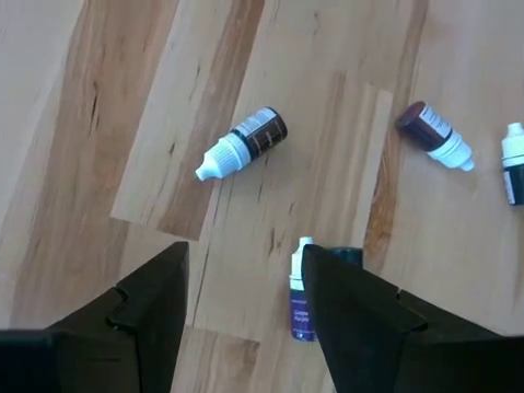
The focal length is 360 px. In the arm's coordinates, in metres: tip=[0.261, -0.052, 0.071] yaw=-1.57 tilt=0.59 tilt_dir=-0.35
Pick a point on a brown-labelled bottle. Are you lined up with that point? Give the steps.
Brown-labelled bottle: pixel (422, 126)
Where the gripper would land: (210, 265)
Gap right in the image ~ 0.113 m
Gap up in the image ~ 0.073 m
Image right, in the arm's axes = (cos(yaw), sin(yaw)) = (cos(-1.57), sin(-1.57)) = (0.001, -1.000)
Image up, in the arm's axes = (-sin(yaw), cos(yaw)) = (1.000, 0.001)
Move = gap right * image right + gap up * image up = 0.113 * (0.001, -1.000) + 0.073 * (1.000, 0.001) = (0.073, -0.113) m
Goal = tip + move = (0.261, -0.052) + (0.073, -0.113) = (0.334, -0.165) m
Distance to move = sqrt(0.073**2 + (-0.113)**2) = 0.135 m
Lined up (within 0.02 m)? 0.135 >= 0.02, so no
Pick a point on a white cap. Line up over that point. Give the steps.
White cap: pixel (452, 153)
Where the gripper would land: (210, 265)
Gap right in the image ~ 0.132 m
Gap up in the image ~ 0.060 m
Image right, in the arm's axes = (cos(yaw), sin(yaw)) = (cos(-1.57), sin(-1.57)) = (0.001, -1.000)
Image up, in the arm's axes = (-sin(yaw), cos(yaw)) = (1.000, 0.001)
Move = gap right * image right + gap up * image up = 0.132 * (0.001, -1.000) + 0.060 * (1.000, 0.001) = (0.060, -0.132) m
Goal = tip + move = (0.261, -0.052) + (0.060, -0.132) = (0.321, -0.184) m
Distance to move = sqrt(0.060**2 + (-0.132)**2) = 0.145 m
Already lined up (within 0.02 m)? 0.145 >= 0.02, so no
